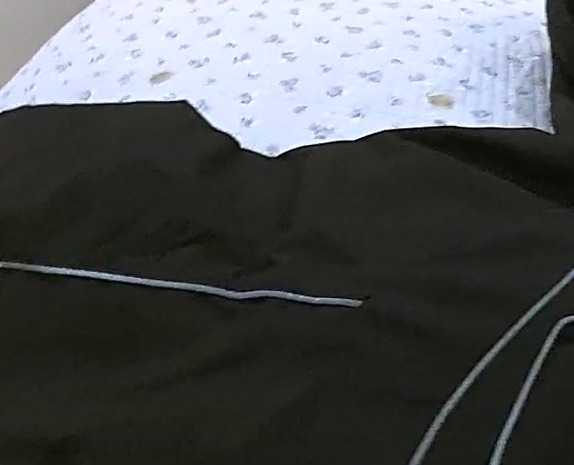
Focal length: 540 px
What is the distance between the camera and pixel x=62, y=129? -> approximately 294 mm
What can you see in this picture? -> A dark piece of fabric with pale lines on it, lying on a white patterned cloth, with a bit of plain background in the top left corner.
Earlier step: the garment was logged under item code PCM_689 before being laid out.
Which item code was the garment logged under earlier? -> PCM_689
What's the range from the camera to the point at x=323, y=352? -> approximately 207 mm
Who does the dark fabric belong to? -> Can't tell from the photo.
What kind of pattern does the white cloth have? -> It has small, scattered greyish-blue motifs all over it.
